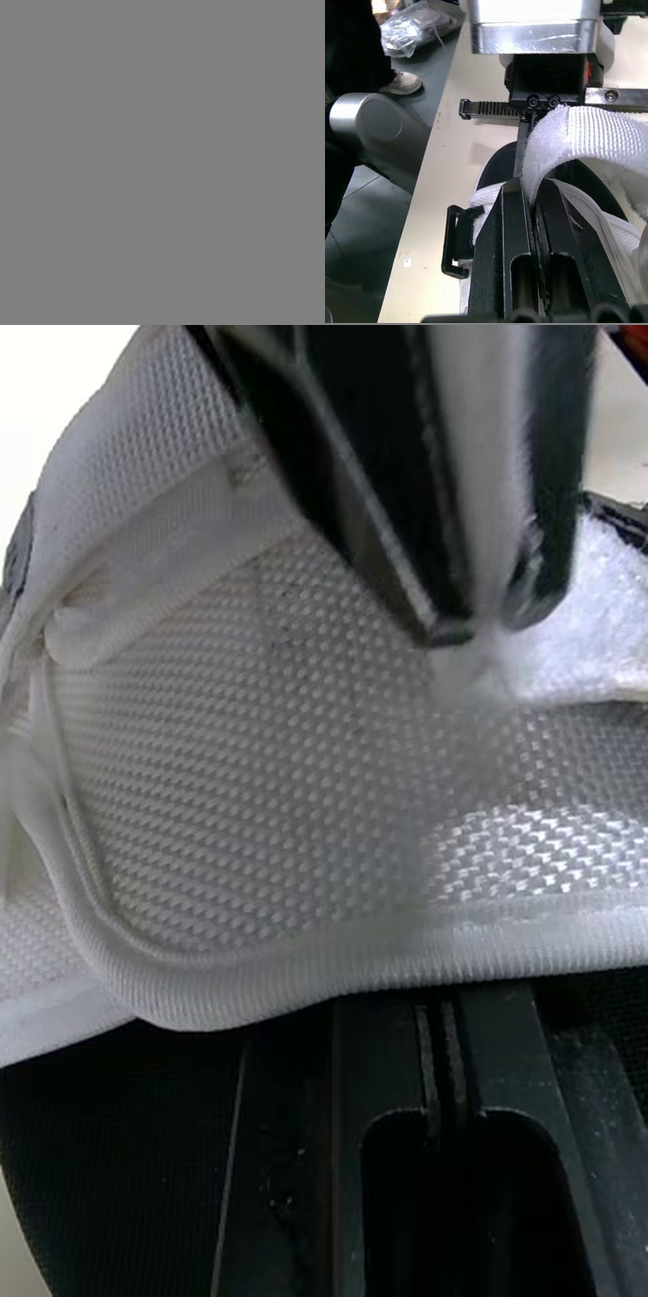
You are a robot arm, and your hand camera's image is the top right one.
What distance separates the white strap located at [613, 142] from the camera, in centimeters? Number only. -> 6.2
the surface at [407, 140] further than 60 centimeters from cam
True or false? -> false
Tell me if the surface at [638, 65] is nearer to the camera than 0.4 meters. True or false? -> true
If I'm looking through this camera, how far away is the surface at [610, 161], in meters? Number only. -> 0.062
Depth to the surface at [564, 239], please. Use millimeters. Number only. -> 62
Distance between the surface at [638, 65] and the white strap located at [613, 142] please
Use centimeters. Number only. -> 22.2
